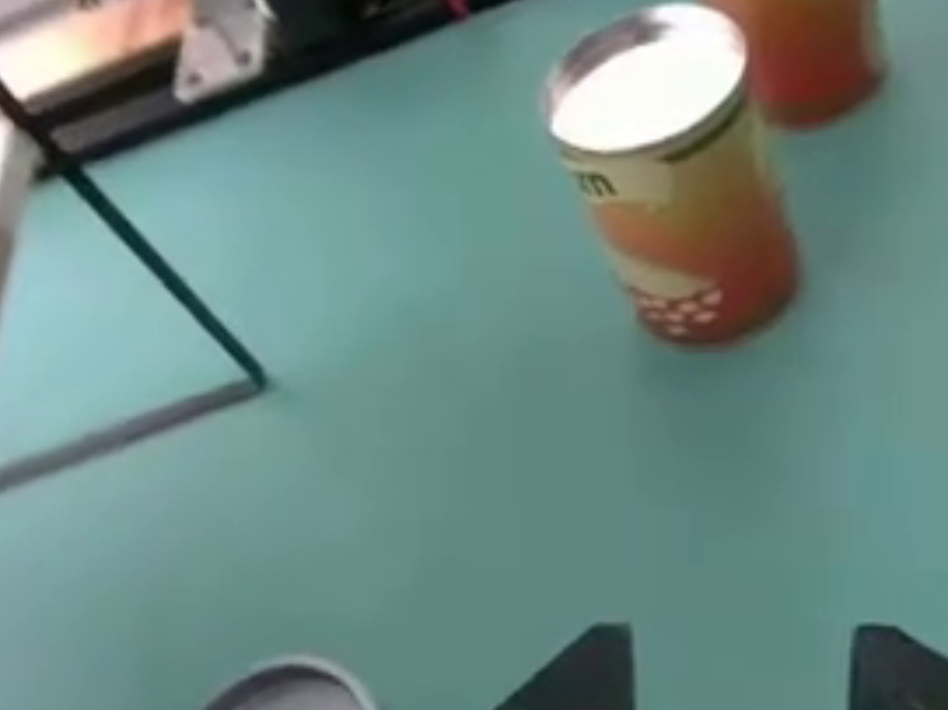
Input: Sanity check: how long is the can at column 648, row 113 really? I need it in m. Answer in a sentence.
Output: Physically, the can at column 648, row 113 is about 0.113 m in length.
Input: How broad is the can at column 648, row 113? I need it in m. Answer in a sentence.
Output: The physical width of the can at column 648, row 113 comes out to 0.060 m.
